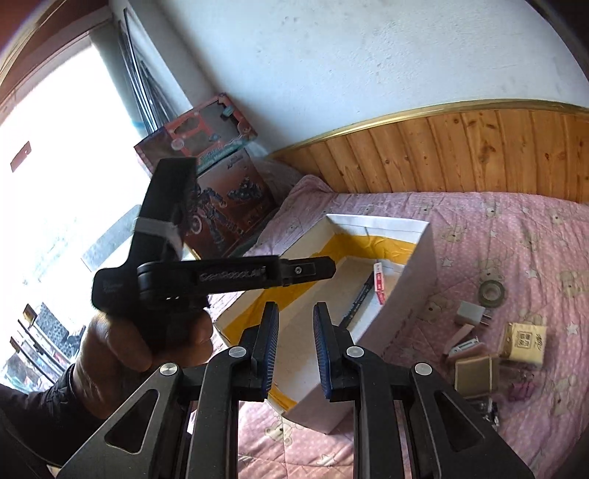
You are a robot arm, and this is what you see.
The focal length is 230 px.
Is the distance from the camera to point x=398, y=93 greater than the distance to point x=211, y=309? Reply YES or NO. -> NO
Any idea how far point x=471, y=227 is from point x=328, y=441 (centimeters)? -> 47.2 centimetres
Of point x=466, y=207 and point x=167, y=330, which sits deeper in the scene? -> point x=466, y=207
how far away is point x=328, y=441 from the camera in this shot
Give it in centimeters. -> 21.7 centimetres
Which sits in front relative to the camera, point x=368, y=132 or point x=471, y=227? -> point x=471, y=227
How much is the distance from point x=466, y=207 to point x=368, y=132 (centimeters)? -> 34.1 centimetres
